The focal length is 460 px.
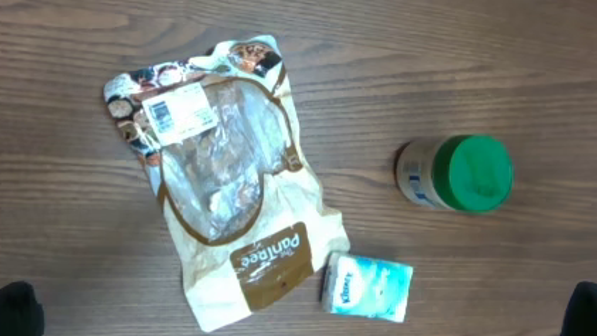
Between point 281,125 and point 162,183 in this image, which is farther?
point 281,125

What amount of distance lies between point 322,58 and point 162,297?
0.843 feet

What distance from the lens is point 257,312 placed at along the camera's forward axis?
415 mm

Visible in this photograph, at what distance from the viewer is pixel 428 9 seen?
473 millimetres

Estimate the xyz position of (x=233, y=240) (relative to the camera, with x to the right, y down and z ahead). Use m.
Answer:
(-0.054, 0.059, 0.381)

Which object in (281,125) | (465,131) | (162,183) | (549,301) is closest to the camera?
(162,183)

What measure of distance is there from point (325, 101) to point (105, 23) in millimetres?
205

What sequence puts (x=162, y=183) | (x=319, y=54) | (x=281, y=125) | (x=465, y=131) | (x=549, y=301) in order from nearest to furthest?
(x=162, y=183), (x=281, y=125), (x=319, y=54), (x=465, y=131), (x=549, y=301)

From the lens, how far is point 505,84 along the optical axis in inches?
19.87

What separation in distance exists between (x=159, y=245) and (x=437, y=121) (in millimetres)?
297

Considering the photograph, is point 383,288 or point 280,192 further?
point 383,288

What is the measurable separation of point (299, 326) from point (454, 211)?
19.6 cm

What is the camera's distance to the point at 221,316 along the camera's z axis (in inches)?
15.62

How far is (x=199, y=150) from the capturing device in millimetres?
371

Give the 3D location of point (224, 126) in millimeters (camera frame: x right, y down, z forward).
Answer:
(-61, -34, 376)

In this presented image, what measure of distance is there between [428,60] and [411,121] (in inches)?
2.62

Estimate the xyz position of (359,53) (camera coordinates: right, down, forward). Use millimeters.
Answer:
(59, -112, 447)

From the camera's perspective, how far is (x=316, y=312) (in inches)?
17.10

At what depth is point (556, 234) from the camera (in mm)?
528

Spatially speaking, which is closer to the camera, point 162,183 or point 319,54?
point 162,183

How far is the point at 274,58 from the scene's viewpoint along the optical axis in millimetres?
398

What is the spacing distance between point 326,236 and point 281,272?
54 mm

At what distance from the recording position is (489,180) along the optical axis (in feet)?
1.292
